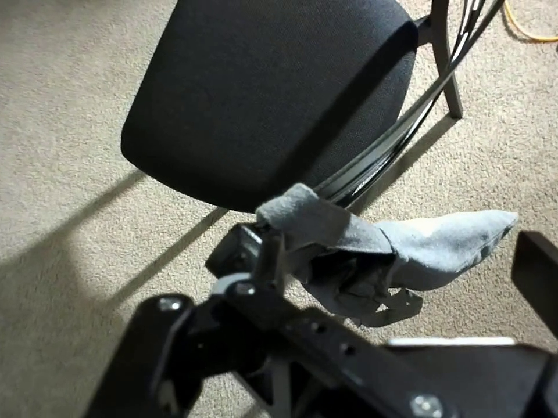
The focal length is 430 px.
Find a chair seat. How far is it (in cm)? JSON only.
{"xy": [275, 86], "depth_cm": 65.4}
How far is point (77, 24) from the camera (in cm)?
147.1
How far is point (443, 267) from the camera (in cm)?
54.1
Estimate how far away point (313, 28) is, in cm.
65.1
